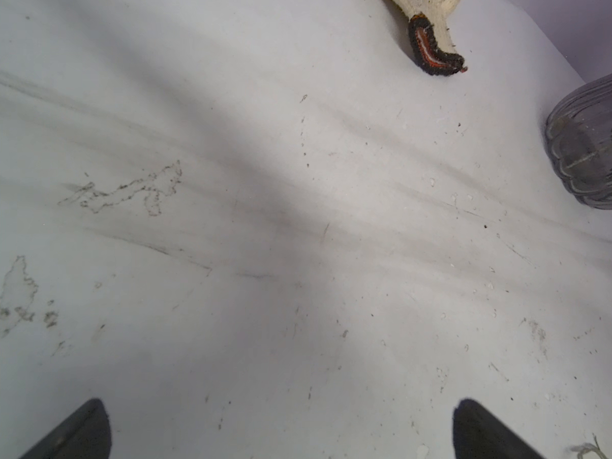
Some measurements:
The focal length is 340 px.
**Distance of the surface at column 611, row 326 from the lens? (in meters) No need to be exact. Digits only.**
0.27

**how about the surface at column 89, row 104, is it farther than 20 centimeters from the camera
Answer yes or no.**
no

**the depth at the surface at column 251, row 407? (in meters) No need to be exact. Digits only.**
0.13

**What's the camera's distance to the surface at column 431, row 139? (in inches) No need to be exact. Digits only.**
9

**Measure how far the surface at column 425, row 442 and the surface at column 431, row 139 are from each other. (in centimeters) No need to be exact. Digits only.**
17

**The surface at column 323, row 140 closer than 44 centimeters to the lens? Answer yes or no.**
yes

